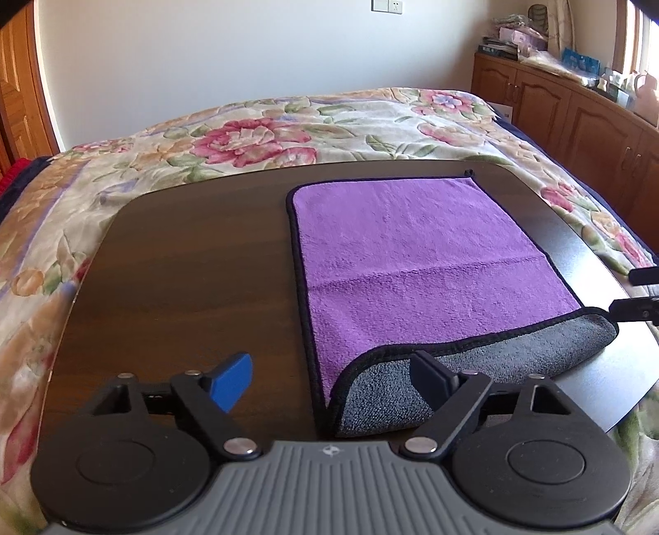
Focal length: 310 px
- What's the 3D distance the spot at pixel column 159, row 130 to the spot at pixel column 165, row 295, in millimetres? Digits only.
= 704
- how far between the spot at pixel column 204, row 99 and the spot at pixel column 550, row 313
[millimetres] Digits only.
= 1681
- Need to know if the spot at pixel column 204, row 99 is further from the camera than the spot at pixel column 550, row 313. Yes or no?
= yes
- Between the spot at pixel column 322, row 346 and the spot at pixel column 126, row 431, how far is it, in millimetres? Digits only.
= 174
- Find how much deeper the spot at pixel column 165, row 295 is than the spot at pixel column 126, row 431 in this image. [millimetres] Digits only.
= 209
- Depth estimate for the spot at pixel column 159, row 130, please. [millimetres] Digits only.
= 689
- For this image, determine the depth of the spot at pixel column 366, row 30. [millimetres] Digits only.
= 1179
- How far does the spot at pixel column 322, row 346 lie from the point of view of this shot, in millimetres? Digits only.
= 225
